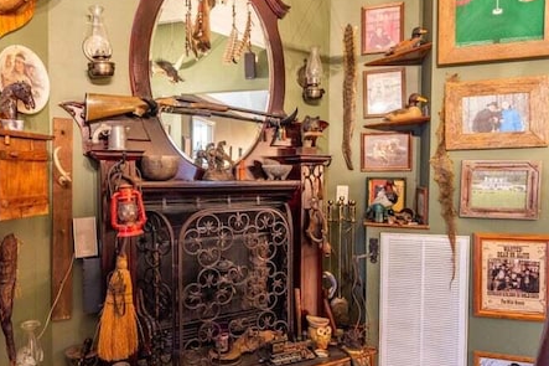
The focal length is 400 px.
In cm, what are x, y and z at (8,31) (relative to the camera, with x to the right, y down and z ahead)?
(-109, -62, 151)

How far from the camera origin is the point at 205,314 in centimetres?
214

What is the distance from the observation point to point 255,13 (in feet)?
8.52

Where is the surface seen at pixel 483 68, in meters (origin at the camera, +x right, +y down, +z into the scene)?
(1.20, -0.66, 2.46)

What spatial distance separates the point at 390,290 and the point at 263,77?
159cm

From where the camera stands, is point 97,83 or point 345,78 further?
point 345,78

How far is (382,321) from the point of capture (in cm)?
256

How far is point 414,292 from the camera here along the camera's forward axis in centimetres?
251

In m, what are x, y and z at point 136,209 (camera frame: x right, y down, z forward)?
(-0.62, 0.12, 1.72)

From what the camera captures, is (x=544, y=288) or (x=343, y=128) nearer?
(x=544, y=288)

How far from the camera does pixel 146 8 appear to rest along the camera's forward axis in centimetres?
203

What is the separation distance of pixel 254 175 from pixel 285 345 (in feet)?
3.42

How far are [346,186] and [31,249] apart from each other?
7.07 feet

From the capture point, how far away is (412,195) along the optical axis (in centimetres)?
289

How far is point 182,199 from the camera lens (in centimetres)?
205

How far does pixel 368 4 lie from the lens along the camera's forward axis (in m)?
3.01

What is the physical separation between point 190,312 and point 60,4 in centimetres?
165

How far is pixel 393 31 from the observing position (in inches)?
117

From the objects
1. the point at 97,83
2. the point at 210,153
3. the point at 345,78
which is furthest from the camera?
the point at 345,78

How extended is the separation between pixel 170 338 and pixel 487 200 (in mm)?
1951

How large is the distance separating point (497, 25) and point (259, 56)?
1.38m

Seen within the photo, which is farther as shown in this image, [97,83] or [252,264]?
[252,264]

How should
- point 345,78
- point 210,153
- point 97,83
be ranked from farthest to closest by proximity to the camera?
1. point 345,78
2. point 210,153
3. point 97,83
